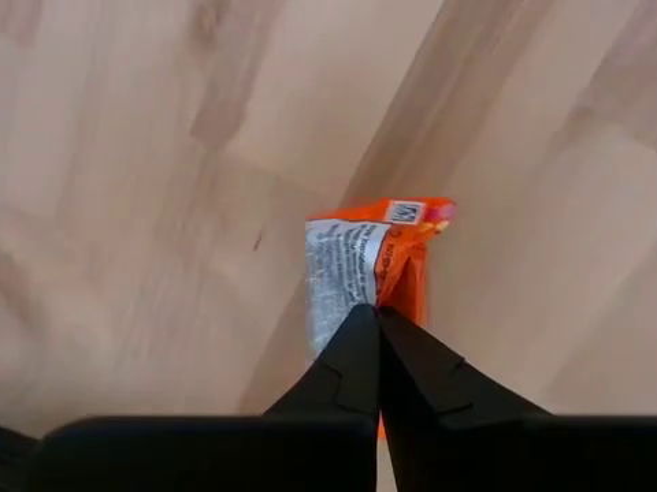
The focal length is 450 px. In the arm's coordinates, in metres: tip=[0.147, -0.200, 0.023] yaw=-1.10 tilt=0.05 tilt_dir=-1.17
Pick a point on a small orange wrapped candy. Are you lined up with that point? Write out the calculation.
Small orange wrapped candy: pixel (371, 257)
Going straight down, the gripper lands at: (358, 272)
Error right in the picture: about 0.000 m
Error up in the picture: about 0.017 m
Picture right, in the arm's axes = (cos(yaw), sin(yaw)) = (cos(-1.10), sin(-1.10)) = (0.454, -0.891)
Picture up, in the arm's axes = (-sin(yaw), cos(yaw)) = (0.891, 0.454)
Move = error right * picture right + error up * picture up = 0.000 * (0.454, -0.891) + 0.017 * (0.891, 0.454) = (0.015, 0.008) m
New position = tip + move = (0.147, -0.200) + (0.015, 0.008) = (0.162, -0.192) m
Distance to move = sqrt(0.015^2 + 0.008^2) = 0.017 m
Lined up (within 0.02 m)? 0.017 < 0.02, so yes
